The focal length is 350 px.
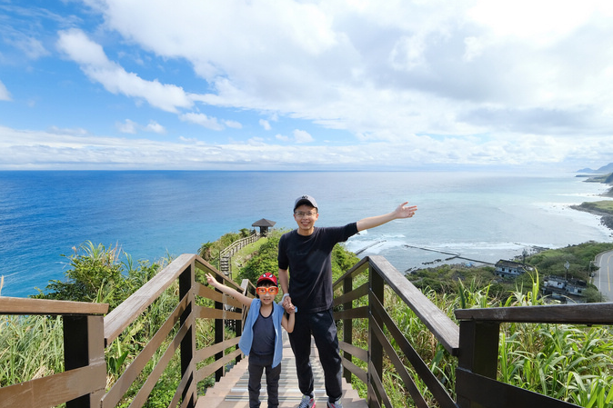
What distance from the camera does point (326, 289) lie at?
269 centimetres

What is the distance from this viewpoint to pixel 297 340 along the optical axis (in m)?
2.74

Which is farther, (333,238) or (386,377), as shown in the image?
(386,377)

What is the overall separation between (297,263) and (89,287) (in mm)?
5265

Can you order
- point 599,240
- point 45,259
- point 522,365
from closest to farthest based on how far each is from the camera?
1. point 522,365
2. point 45,259
3. point 599,240

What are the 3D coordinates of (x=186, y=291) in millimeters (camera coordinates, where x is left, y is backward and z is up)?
(901, -2610, -659)

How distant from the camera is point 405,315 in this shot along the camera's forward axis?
4383mm

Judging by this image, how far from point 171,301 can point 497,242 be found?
72406mm

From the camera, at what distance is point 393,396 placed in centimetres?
326

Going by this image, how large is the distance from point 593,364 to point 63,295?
7.68 m

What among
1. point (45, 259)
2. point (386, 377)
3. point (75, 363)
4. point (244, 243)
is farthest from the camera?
point (45, 259)

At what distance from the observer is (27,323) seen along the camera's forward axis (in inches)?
140

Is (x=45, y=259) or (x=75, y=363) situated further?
(x=45, y=259)

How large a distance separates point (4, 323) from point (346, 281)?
3611 mm

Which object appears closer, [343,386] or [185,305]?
[185,305]

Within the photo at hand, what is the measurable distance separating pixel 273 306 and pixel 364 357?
0.94m

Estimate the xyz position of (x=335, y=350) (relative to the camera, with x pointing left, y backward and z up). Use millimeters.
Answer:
(-211, -2700, -1112)

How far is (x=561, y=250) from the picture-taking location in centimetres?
4941

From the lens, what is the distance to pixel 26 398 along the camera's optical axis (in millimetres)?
976

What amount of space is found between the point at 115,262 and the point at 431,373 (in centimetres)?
678

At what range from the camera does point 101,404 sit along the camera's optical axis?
4.44ft

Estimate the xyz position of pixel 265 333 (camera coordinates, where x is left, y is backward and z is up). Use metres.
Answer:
(0.31, -2.58, -0.95)

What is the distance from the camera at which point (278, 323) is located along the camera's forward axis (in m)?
2.59
